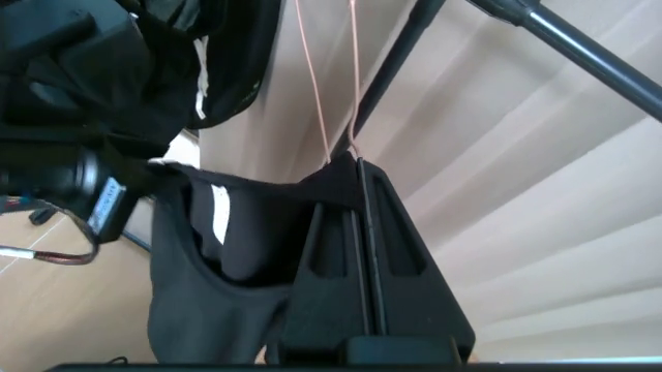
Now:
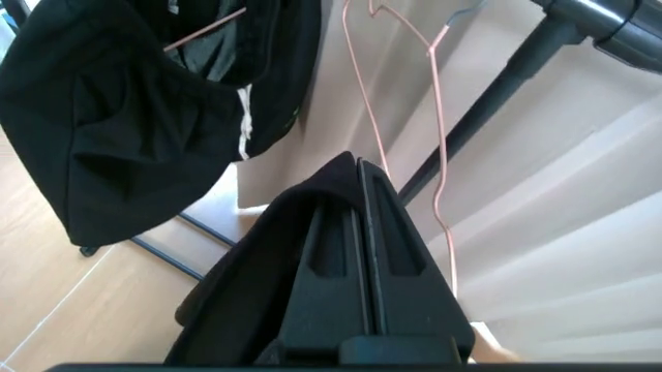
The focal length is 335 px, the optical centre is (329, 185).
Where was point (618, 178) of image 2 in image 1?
[530, 155]
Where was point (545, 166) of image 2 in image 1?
[473, 144]
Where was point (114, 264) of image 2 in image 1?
[64, 235]
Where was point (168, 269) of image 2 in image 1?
[122, 242]
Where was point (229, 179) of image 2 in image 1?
[192, 158]
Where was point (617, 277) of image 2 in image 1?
[537, 255]
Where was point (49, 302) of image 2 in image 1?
out of view
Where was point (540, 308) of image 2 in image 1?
[478, 291]
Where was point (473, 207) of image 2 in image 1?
[416, 186]
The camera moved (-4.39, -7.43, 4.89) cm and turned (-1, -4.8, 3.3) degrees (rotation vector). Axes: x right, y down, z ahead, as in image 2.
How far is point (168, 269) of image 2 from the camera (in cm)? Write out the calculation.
In image 1: (122, 242)
Lens distortion: small
Without the rotation = (122, 242) rotated by (1, 4.8, -3.3) degrees = (163, 244)
Shift in y = 244 - 269 = -25 px
Pixels from centre = 244 - 185 = 59 px
Depth = (focal length * move down - pixels from centre * move ahead) / shift = (335 * (-7.43) - 59 * 4.89) / (-25) = (-2489.05 - 288.51) / (-25) = -2777.56 / (-25) = 111.1 cm
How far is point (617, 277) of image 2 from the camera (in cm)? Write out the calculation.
In image 1: (537, 255)
Lens distortion: small
Without the rotation = (537, 255) rotated by (1, 4.8, -3.3) degrees = (581, 239)
Shift in y = 239 - 277 = -38 px
Pixels from centre = 239 - 185 = 54 px
Depth = (focal length * move down - pixels from centre * move ahead) / shift = (335 * (-7.43) - 54 * 4.89) / (-38) = (-2489.05 - 264.06) / (-38) = -2753.11 / (-38) = 72.5 cm
